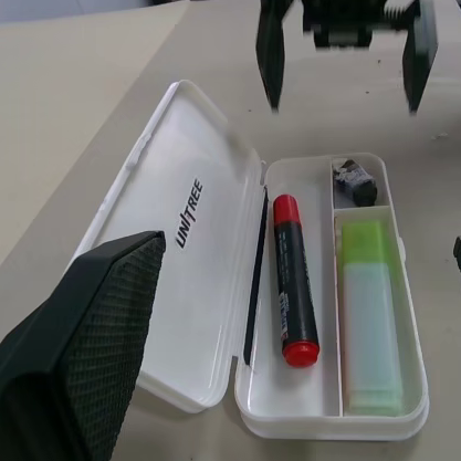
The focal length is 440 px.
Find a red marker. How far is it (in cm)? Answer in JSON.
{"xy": [299, 334], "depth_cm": 21.3}
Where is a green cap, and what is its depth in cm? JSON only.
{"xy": [363, 238], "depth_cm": 26.1}
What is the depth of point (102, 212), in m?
0.180
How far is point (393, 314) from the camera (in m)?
0.227
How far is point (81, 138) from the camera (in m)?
0.429
